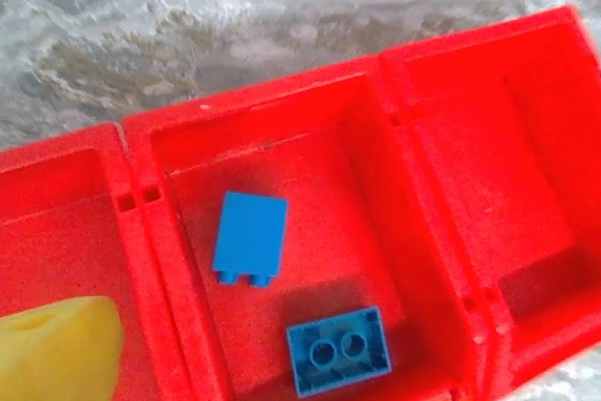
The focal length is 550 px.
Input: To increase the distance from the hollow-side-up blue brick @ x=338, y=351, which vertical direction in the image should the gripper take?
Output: Up.
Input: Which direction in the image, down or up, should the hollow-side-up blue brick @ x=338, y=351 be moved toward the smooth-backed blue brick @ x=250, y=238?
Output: Up.
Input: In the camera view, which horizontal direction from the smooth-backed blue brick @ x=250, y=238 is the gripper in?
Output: Right.
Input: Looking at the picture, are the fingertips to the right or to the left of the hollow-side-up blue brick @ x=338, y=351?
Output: Right.
